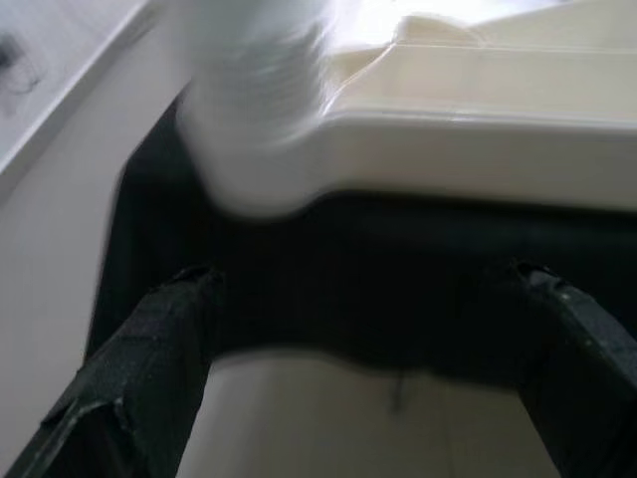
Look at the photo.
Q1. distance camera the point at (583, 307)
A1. Looks like 2.8in.

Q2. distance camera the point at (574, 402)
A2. Looks like 2.7in.

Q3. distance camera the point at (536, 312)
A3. Looks like 3.0in.

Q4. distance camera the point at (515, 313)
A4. Looks like 3.3in.

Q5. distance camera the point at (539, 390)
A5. Looks like 3.0in.

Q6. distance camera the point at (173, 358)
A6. Looks like 2.7in.

